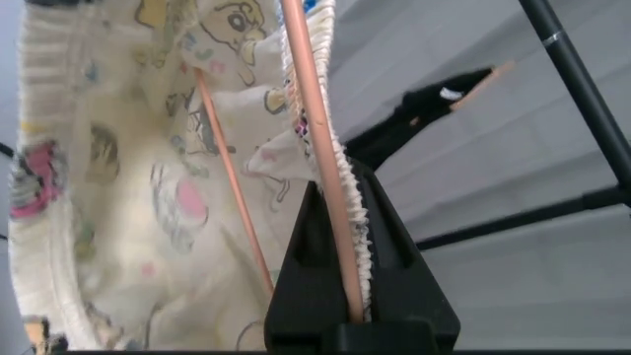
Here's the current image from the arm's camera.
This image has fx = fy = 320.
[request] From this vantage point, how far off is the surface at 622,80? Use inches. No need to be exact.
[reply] 31 inches
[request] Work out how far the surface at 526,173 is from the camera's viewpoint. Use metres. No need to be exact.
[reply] 0.99 metres
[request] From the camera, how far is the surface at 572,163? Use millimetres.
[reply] 896 millimetres
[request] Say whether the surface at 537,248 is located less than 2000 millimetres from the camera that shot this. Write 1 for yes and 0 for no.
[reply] 1
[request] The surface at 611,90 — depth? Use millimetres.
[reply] 807 millimetres
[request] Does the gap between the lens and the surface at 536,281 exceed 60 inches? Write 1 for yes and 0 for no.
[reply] 0
